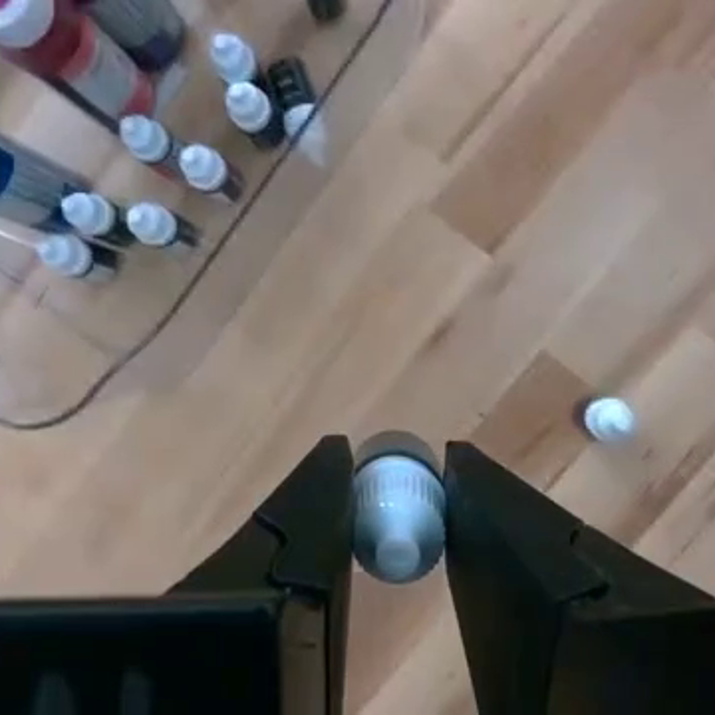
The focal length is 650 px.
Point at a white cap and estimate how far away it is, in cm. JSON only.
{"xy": [610, 416], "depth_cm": 25.4}
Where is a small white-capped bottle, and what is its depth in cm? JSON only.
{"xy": [159, 227], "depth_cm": 28.3}
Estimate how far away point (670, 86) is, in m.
0.290
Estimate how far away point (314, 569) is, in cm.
6.4
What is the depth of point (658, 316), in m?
0.290
